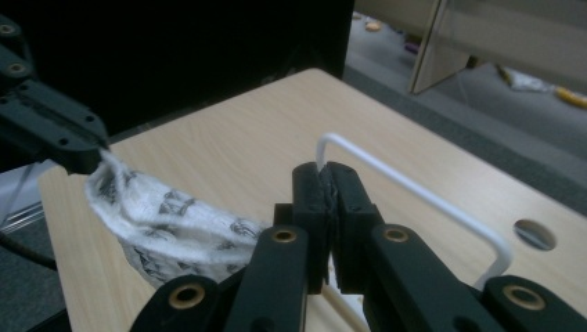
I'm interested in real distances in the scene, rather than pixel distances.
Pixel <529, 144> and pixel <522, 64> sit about 39.2 cm from each other.
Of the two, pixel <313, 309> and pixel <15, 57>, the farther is pixel <313, 309>.
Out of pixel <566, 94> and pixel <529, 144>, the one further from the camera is pixel <566, 94>.
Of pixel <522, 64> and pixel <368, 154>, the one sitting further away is pixel <522, 64>.
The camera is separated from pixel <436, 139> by 54.4 cm.
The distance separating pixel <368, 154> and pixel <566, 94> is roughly 182.2 cm.
